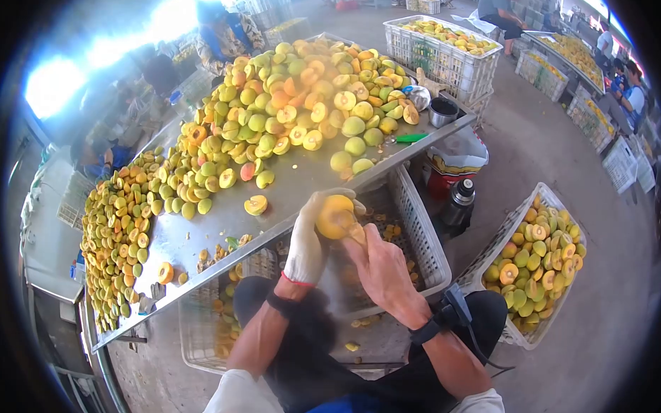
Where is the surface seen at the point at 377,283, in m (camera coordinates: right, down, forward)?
(0.064, 0.107, 0.284)

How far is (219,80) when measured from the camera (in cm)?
109.9

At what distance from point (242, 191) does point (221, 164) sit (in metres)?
0.147

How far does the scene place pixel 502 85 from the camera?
1204 millimetres

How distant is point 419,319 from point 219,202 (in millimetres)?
648

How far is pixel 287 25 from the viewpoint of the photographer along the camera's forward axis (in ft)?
7.940

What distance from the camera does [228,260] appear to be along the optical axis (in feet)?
1.594

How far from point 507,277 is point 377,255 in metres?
0.518

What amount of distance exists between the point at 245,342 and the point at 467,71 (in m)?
1.135

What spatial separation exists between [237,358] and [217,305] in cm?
70.9

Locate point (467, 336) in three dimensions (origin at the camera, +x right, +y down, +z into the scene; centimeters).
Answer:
(20.6, 20.0, 24.0)

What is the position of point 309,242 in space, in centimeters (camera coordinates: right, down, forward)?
(-2.8, 4.8, 29.0)

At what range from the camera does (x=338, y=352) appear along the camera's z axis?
72.0 centimetres

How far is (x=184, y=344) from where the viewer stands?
23.35 inches

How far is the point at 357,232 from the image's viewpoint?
30.3 centimetres

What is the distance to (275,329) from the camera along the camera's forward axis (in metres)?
0.306

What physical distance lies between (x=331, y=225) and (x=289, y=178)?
0.350m

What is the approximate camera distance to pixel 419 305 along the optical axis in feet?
0.898
